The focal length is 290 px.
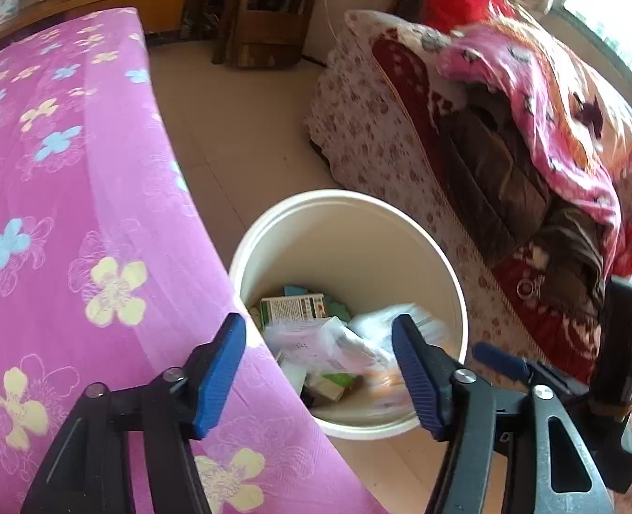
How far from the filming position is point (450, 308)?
0.32 metres

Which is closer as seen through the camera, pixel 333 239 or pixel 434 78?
pixel 333 239

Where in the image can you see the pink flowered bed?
[66, 225]

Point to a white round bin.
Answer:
[434,244]

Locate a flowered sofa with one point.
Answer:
(369, 132)

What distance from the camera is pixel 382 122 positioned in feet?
2.00

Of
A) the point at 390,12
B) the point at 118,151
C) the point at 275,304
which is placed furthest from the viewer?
the point at 390,12

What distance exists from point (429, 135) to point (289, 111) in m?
0.67

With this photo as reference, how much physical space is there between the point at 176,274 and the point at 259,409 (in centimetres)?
8.0

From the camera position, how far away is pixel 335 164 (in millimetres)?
837

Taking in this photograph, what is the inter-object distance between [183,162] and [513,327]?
92.0 cm

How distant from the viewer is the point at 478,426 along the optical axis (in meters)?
0.06

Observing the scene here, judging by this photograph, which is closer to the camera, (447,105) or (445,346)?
(445,346)

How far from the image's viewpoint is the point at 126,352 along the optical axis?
0.11 meters

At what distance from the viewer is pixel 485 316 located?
0.53 meters

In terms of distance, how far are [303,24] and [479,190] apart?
1.15 metres

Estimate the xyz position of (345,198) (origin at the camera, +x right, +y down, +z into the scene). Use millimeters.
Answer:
(34, -67, 327)

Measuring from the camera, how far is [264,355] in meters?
0.14

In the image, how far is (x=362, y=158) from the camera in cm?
71.4

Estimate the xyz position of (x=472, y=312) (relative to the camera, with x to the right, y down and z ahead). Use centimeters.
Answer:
(34.8, 12.5, 56.4)
